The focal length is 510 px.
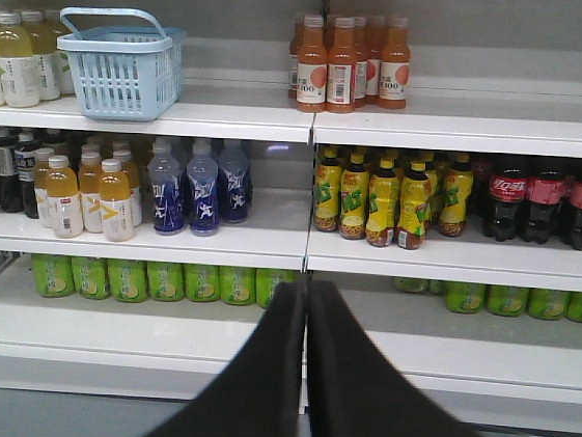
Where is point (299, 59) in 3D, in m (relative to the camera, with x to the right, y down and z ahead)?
(0.018, -0.340, 1.089)

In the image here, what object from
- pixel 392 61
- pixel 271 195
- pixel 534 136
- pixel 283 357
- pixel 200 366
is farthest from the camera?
pixel 271 195

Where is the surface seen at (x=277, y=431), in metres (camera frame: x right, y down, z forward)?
(-0.002, 0.026, 0.064)

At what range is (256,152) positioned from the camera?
1432mm

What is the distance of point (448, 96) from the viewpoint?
129.3 cm

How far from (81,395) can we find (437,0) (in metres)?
1.302

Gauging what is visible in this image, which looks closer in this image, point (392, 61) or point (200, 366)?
point (392, 61)

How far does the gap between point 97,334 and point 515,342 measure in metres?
1.026

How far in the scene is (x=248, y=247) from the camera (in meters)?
1.181

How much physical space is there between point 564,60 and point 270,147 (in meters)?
0.772

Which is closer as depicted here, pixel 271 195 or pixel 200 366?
pixel 200 366

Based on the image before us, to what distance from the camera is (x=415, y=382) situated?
3.898 feet

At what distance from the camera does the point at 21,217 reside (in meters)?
1.285

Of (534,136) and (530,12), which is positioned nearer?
(534,136)

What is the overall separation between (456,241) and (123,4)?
3.324 feet

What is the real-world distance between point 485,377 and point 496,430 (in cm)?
14.9

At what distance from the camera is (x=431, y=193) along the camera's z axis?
115.4 cm

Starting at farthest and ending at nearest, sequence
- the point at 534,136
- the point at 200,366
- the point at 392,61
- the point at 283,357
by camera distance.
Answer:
the point at 200,366, the point at 392,61, the point at 534,136, the point at 283,357

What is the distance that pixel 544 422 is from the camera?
120.3 centimetres

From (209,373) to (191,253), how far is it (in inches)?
11.47

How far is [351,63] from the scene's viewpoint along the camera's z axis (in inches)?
42.41

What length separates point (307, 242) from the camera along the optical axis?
1.211 meters

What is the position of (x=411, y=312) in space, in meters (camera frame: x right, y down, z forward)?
(0.321, 0.252, 1.384)
